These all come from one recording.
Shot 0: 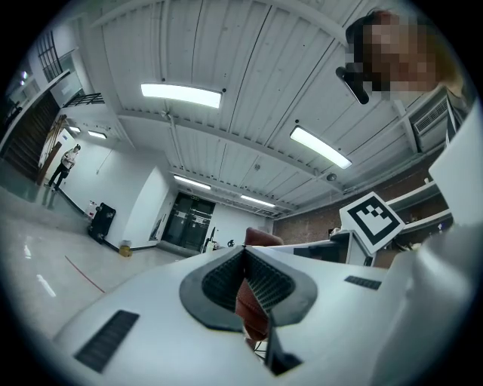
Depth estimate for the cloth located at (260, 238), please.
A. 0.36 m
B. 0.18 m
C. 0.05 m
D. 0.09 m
B.
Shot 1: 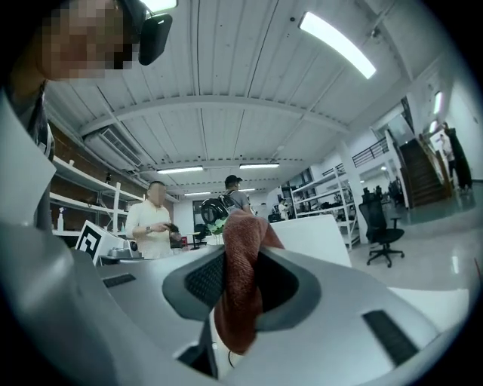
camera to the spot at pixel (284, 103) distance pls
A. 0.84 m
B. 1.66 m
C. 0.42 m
B.
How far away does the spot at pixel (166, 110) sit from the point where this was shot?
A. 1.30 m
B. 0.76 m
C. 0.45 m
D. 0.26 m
A.
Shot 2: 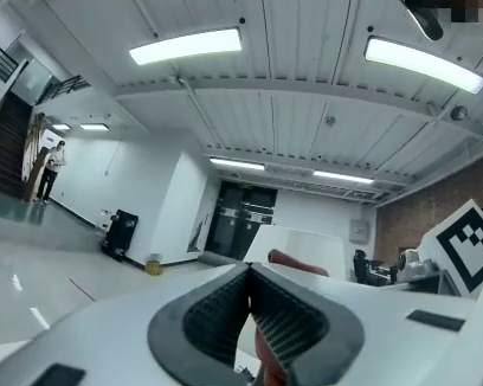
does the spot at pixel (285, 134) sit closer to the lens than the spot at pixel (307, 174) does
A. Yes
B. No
A.
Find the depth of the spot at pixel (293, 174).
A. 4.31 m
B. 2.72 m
A.
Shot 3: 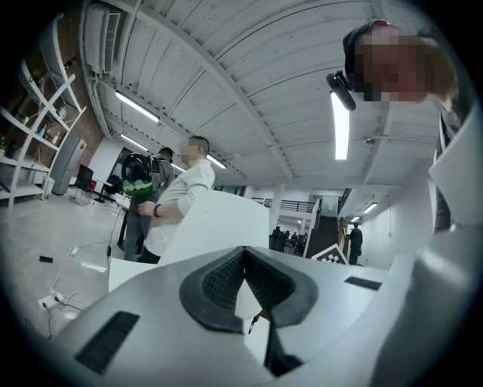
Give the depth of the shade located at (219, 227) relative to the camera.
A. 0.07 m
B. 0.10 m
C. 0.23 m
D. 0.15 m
D.
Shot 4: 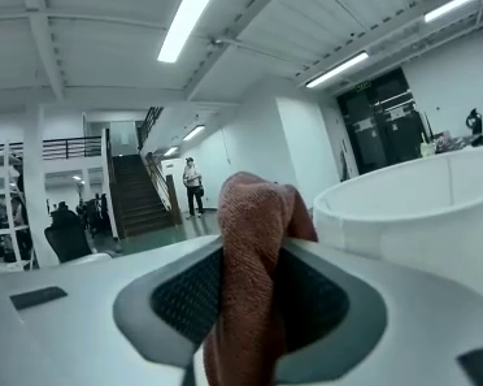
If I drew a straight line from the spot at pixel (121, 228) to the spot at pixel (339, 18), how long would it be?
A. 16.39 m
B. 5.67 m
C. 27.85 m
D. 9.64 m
B.
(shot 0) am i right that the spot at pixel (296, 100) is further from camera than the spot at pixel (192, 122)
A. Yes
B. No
B.
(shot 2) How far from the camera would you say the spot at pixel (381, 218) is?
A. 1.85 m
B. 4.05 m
B.
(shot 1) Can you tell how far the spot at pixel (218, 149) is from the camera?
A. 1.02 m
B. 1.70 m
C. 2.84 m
C.
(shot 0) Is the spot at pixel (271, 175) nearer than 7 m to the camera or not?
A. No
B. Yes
B.
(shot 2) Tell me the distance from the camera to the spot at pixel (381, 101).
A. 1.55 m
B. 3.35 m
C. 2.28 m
A.
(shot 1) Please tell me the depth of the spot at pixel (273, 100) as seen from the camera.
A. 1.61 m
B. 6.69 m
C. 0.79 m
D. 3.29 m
A.
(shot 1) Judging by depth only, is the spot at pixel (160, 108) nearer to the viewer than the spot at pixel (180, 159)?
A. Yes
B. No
A.
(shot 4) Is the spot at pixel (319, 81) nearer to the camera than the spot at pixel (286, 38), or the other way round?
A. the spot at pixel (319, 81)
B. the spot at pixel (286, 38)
B.
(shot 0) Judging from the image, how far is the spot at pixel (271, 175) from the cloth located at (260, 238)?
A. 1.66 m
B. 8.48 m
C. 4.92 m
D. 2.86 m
D.
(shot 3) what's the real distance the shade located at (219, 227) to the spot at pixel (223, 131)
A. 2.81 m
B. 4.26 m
A.
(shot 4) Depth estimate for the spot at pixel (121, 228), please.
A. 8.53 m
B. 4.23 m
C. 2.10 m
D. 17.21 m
B.
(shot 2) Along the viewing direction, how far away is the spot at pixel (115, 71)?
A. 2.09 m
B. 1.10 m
A.
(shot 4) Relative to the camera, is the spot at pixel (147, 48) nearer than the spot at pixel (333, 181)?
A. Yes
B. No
A.
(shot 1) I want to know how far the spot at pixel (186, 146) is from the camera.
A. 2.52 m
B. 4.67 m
A.
